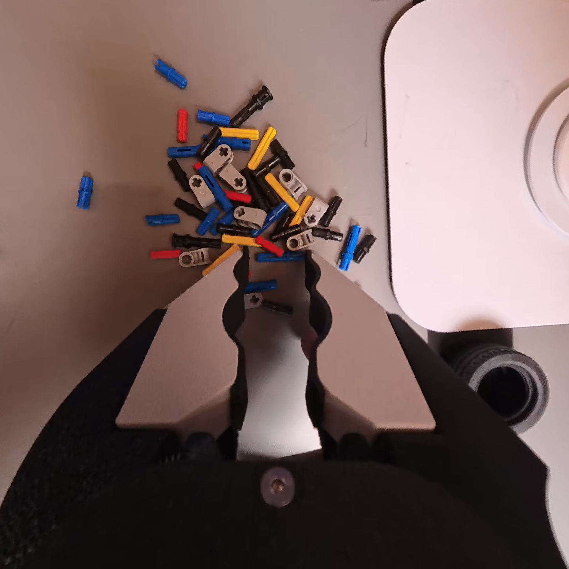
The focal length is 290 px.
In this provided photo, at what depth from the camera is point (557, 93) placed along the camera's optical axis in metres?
0.153

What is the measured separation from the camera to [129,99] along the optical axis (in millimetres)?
145

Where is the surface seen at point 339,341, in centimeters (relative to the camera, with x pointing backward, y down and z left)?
(-8.4, 1.6, -1.5)

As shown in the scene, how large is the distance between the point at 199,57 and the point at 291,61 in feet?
0.151

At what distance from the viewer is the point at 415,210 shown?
15.5 cm

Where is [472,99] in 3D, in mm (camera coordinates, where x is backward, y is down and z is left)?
(-151, -95, -96)

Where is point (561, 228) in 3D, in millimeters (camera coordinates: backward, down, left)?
(-155, -30, -144)

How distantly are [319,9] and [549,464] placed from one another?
278 mm

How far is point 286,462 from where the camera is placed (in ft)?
0.176

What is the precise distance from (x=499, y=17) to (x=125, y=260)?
0.226 m

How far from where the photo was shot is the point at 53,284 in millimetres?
150

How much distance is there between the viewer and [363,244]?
0.154 metres

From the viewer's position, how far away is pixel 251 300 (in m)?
0.154

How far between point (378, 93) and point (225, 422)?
16.7 centimetres

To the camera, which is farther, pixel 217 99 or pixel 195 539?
pixel 217 99

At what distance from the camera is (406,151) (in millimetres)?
152

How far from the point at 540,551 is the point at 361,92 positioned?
0.175 m

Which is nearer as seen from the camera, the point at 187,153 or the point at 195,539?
the point at 195,539

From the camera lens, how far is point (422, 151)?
152mm

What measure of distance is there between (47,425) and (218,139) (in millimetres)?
130
